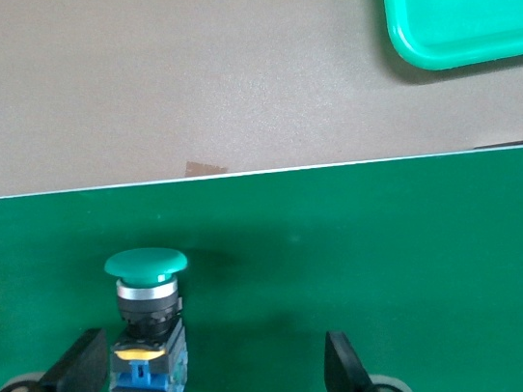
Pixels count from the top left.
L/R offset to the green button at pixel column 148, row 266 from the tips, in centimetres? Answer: 3.3 cm left
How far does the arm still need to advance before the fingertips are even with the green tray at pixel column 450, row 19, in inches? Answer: 4.1 in
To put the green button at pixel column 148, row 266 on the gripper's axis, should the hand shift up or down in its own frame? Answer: up
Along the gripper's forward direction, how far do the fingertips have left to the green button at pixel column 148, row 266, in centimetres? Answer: 1.2 cm
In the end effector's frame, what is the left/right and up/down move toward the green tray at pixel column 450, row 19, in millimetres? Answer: 150 mm right, then 173 mm up
